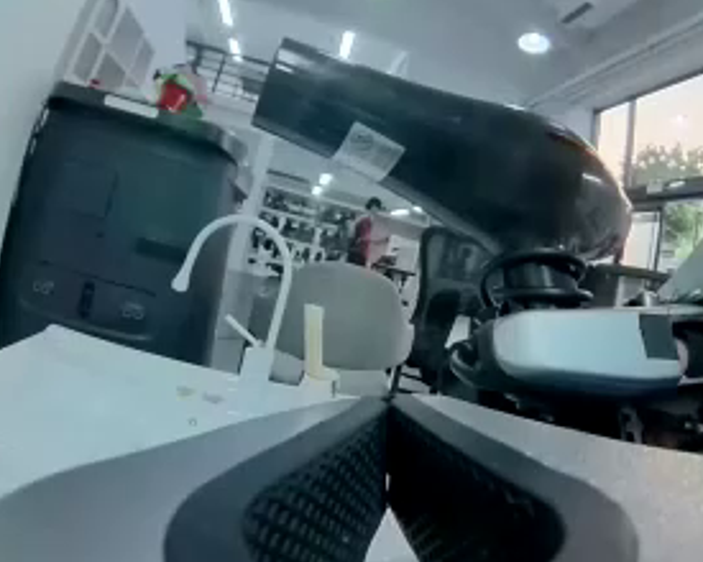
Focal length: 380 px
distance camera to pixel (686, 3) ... 9.7 ft
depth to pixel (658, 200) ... 14.1 ft
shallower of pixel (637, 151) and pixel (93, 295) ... Pixel (93, 295)
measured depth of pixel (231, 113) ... 18.7 ft
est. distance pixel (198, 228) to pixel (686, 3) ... 19.4 ft
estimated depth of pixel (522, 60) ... 17.7 ft
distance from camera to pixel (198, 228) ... 3.1 ft
